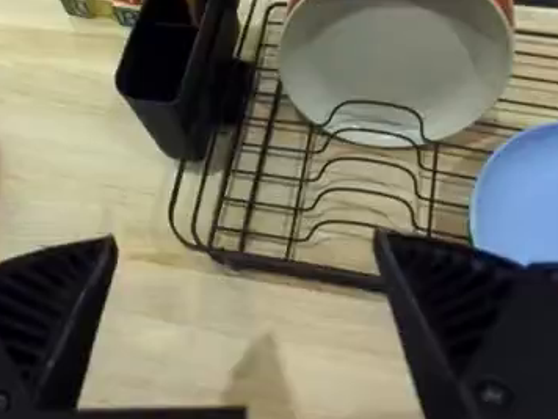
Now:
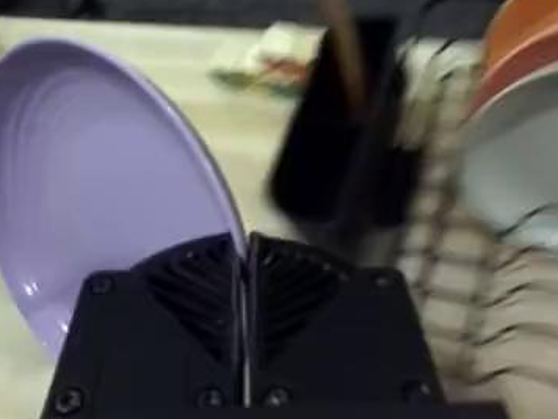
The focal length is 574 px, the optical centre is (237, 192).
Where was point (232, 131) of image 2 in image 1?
[85, 53]
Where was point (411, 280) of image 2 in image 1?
[249, 170]
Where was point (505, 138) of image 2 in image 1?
[313, 40]
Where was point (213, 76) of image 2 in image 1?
[64, 1]
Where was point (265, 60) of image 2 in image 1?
out of view
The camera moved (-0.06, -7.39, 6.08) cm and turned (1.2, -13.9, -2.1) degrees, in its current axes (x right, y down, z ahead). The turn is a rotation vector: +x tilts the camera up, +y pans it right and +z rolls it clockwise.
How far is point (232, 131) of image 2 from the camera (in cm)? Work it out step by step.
Same point in image 1: (85, 53)
Lens distortion: small
Without the rotation = (85, 53) rotated by (-1.2, 13.9, 2.1) degrees = (233, 67)
Parallax in y = 67 - 131 = -64 px
Pixels from centre = 67 - 192 = -125 px
Depth = (focal length * move down - pixels from centre * move ahead) / parallax = (574 * (-7.39) - (-125) * 6.08) / (-64) = (-4241.86 - (-760)) / (-64) = -3481.86 / (-64) = 54.4 cm
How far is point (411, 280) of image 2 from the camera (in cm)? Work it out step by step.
Same point in image 1: (249, 170)
Lens distortion: small
Without the rotation = (249, 170) rotated by (-1.2, 13.9, 2.1) degrees = (392, 185)
Parallax in y = 185 - 280 = -95 px
Pixels from centre = 185 - 192 = -7 px
Depth = (focal length * move down - pixels from centre * move ahead) / parallax = (574 * (-7.39) - (-7) * 6.08) / (-95) = (-4241.86 - (-42.56)) / (-95) = -4199.3 / (-95) = 44.2 cm
